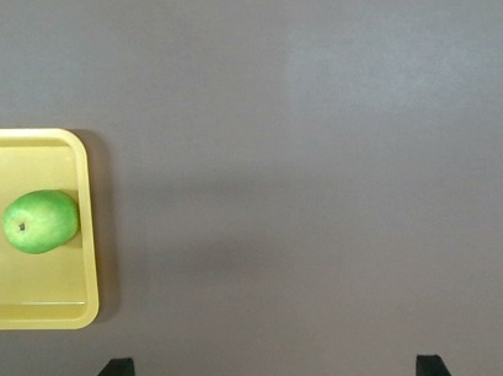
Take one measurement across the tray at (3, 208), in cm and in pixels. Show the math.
Actual span ~ 26.3 cm
Edges: (3, 129), (5, 328)
Span in the image = sqrt((5 - 3)**2 + (328 - 129)**2) = 199 px
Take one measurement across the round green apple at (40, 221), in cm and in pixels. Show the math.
Actual span ~ 7.3 cm
Edges: (31, 192), (50, 249)
Span in the image = sqrt((50 - 31)**2 + (249 - 192)**2) = 60 px
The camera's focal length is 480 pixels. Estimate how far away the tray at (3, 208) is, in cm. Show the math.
Distance = focal length * actual span / span in the image = 480 * 26.3 / 199 = 63.4 cm
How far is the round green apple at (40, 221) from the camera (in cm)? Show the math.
Distance = focal length * actual span / span in the image = 480 * 7.3 / 60 = 58.4 cm
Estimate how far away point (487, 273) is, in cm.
63.9
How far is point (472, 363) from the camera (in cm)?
66.1
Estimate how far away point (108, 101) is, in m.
0.61
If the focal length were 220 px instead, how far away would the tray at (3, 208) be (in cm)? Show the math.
Distance = focal length * actual span / span in the image = 220 * 26.3 / 199 = 29.1 cm
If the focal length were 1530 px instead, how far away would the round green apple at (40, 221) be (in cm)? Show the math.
Distance = focal length * actual span / span in the image = 1530 * 7.3 / 60 = 186.2 cm
